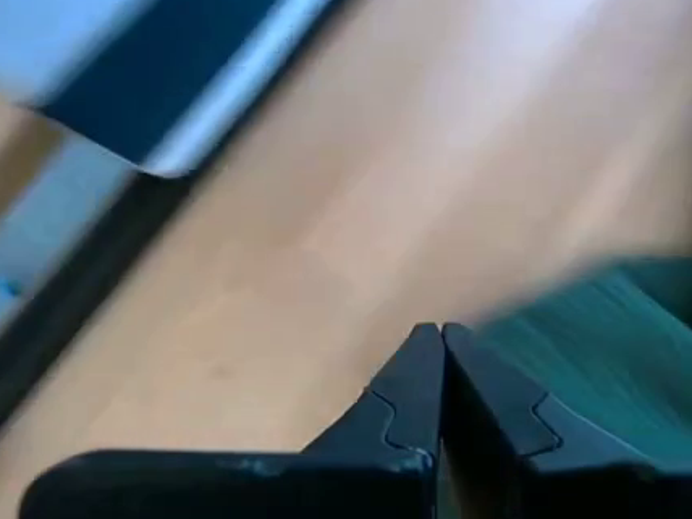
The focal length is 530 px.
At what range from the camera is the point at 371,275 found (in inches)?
8.72

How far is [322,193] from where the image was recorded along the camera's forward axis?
0.235 metres

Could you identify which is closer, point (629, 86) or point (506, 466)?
point (506, 466)

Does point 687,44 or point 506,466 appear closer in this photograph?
point 506,466

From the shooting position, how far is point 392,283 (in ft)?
0.720

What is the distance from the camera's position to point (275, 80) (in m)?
0.253

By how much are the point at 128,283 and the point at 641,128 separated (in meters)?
0.236

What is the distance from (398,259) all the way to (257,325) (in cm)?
6.6

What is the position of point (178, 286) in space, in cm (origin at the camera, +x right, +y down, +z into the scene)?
(-7.3, 1.2, 23.4)

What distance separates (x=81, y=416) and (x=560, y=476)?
8.93 inches

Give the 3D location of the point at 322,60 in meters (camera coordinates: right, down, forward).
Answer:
(-0.011, -0.096, 0.253)

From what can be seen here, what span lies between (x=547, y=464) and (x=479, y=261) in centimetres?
16.8

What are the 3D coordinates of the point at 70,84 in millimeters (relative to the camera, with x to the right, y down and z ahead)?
(-81, -51, 157)

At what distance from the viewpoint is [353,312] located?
0.718ft

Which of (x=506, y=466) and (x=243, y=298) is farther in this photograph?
(x=243, y=298)

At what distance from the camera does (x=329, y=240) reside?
229 millimetres

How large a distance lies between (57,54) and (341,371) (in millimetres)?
145

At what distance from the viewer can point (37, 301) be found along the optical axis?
226 mm

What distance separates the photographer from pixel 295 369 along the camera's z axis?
21.7 cm

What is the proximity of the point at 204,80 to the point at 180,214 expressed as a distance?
0.226 feet

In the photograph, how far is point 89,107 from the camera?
165 millimetres
